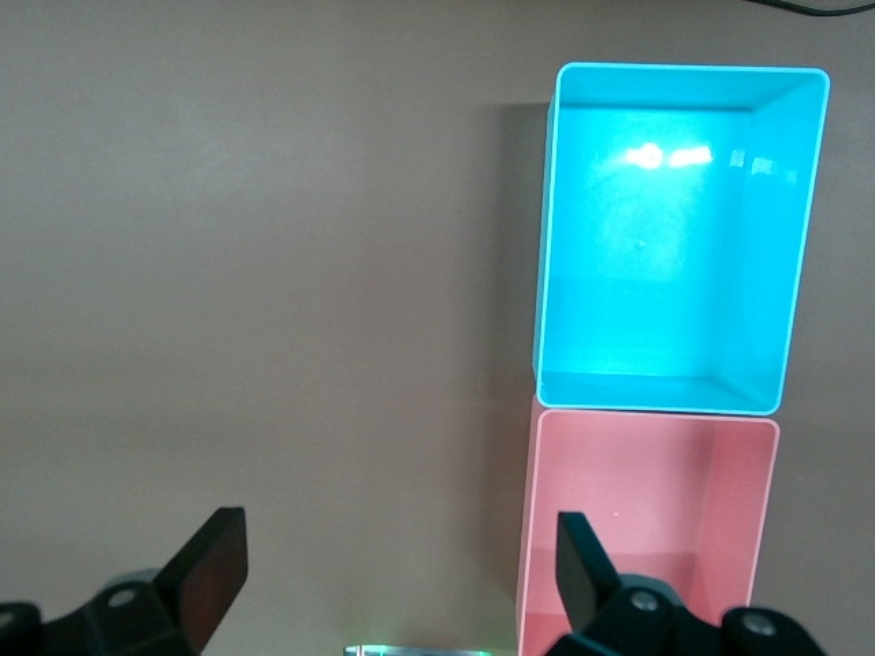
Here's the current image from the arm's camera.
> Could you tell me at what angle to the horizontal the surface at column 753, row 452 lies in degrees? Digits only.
85
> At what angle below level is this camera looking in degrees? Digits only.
80
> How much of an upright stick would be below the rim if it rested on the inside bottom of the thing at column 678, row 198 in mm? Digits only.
95
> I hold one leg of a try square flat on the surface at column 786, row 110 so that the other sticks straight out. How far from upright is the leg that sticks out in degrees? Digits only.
85
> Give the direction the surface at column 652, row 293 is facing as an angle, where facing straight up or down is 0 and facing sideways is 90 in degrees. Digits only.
1
